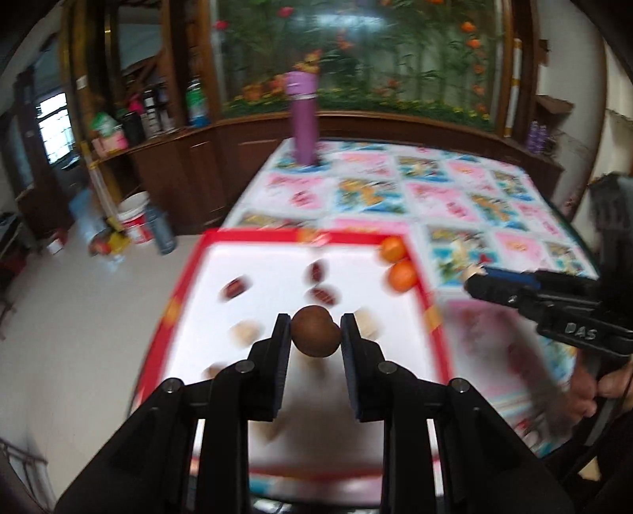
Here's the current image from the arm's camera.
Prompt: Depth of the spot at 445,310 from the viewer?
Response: Around 9.5 inches.

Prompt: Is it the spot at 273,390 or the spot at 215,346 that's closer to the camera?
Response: That's the spot at 273,390.

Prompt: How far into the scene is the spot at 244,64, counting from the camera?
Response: Roughly 38.9 inches.

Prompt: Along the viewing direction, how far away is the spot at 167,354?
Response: Depth: 7.5 inches.

